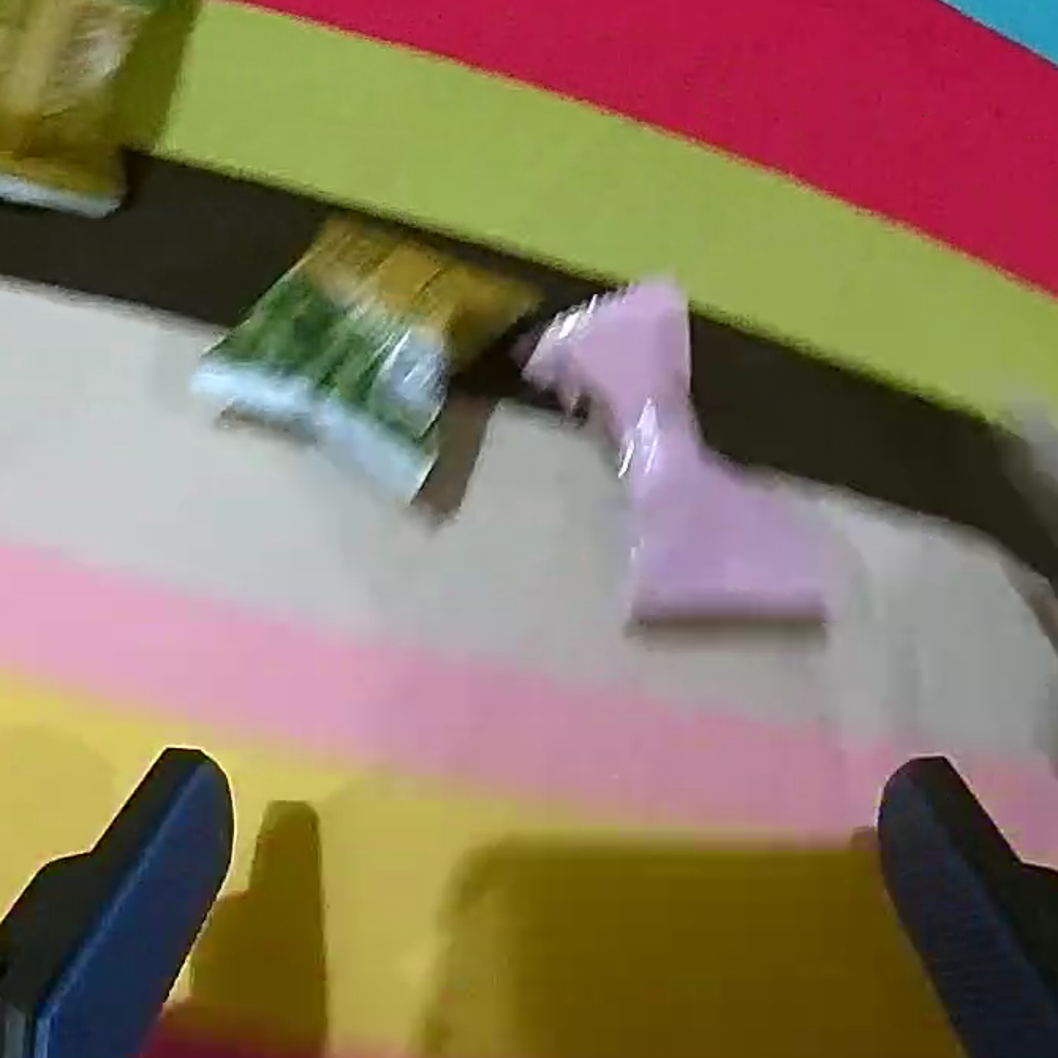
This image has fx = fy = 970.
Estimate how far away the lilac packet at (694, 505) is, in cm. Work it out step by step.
Physical size ~ 7.1 cm
Endpoints: (606, 297), (743, 618)
Size in the image = sqrt((743 - 606)**2 + (618 - 297)**2) = 349 px
Distance from the camera = focal length * physical size / size in the image = 970 * 7.1 / 349 = 19.7 cm
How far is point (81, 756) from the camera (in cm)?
12.7
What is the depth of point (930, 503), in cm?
21.2
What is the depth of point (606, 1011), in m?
0.129
